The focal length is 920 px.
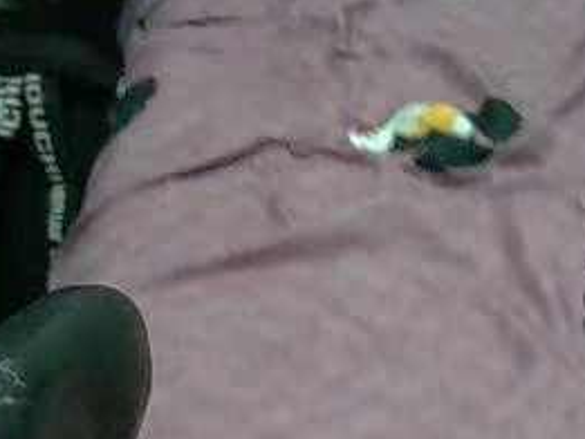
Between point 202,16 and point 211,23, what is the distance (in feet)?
0.05

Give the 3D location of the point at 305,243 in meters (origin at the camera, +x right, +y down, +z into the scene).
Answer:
(0.008, 0.015, 0.554)

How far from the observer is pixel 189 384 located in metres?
0.47

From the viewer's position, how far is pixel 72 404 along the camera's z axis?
82mm

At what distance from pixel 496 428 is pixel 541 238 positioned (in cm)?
14.6

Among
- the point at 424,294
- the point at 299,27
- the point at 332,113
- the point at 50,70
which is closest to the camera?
the point at 424,294

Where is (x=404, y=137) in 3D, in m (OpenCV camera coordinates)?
(0.079, -0.057, 0.643)

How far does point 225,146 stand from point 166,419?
27.2 centimetres

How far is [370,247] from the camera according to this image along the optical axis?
1.781 ft

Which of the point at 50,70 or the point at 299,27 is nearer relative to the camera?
the point at 299,27

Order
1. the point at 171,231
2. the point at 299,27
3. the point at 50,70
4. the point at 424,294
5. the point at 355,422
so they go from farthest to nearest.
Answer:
1. the point at 50,70
2. the point at 299,27
3. the point at 171,231
4. the point at 424,294
5. the point at 355,422

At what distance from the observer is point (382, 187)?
1.958 ft

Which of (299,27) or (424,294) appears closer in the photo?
(424,294)

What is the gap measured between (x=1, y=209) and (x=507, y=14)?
0.58 m

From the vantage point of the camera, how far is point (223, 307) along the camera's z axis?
518 millimetres

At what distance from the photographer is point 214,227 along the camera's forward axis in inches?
23.17

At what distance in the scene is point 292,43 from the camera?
814mm

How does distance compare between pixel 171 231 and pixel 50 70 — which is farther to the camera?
pixel 50 70

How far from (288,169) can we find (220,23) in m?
0.27

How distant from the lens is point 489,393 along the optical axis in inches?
17.20

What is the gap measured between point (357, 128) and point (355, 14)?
0.21m

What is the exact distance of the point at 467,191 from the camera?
573 millimetres

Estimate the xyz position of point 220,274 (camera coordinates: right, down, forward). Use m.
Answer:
(-0.042, 0.033, 0.545)
